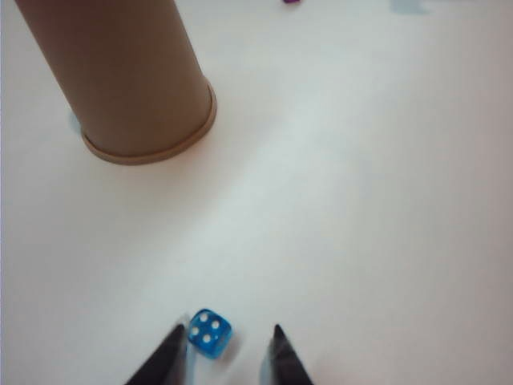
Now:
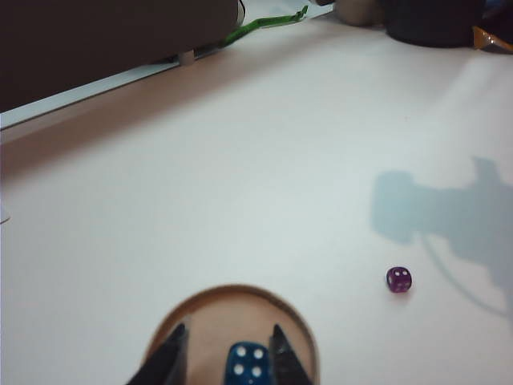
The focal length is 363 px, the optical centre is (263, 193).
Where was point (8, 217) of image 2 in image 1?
out of view
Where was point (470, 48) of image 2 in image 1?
out of view
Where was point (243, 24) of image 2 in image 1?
out of view
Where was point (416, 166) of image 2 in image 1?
out of view
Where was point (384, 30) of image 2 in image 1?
out of view
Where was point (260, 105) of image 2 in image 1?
out of view
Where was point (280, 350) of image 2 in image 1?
on the gripper
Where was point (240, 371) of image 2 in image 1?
moved
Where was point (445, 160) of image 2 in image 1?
out of view
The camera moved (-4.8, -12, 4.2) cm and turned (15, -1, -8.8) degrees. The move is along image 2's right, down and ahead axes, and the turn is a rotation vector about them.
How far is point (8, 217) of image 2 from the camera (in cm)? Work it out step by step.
Same point in image 1: out of view, so can't triangulate
Depth by eye ≈ 28.9 cm
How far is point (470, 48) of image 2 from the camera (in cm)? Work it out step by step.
Same point in image 1: out of view, so can't triangulate
Depth by eye ≈ 58.4 cm
